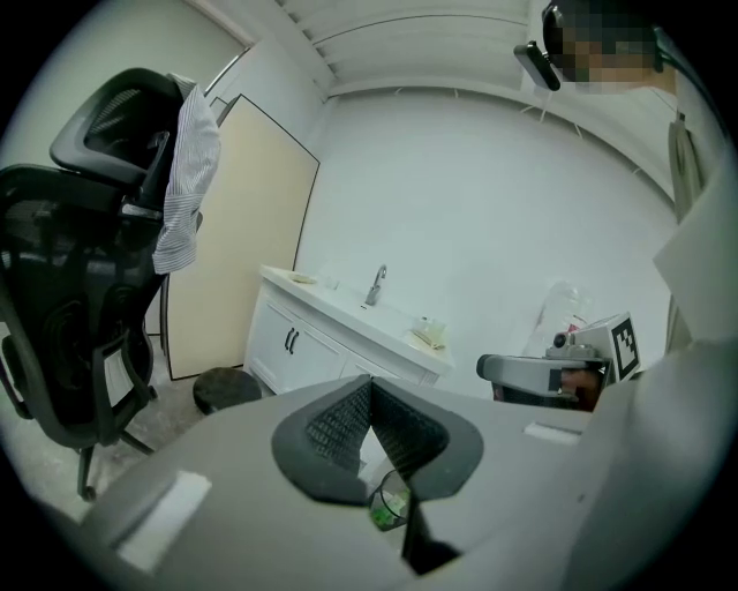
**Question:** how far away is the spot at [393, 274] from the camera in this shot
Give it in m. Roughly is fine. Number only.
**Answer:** 1.10

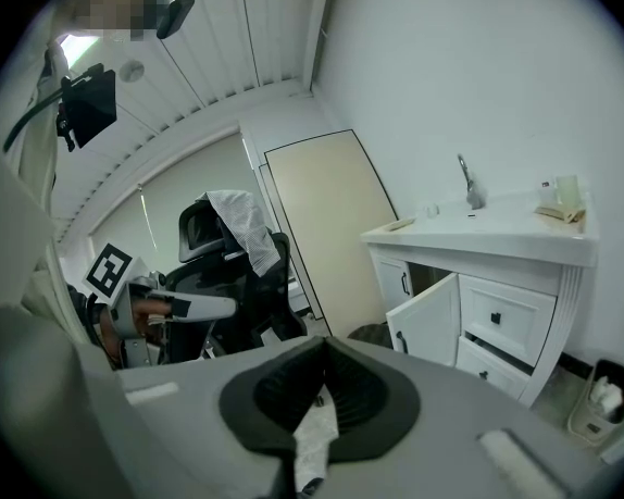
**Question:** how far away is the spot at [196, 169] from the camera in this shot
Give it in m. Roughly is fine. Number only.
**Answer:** 1.93

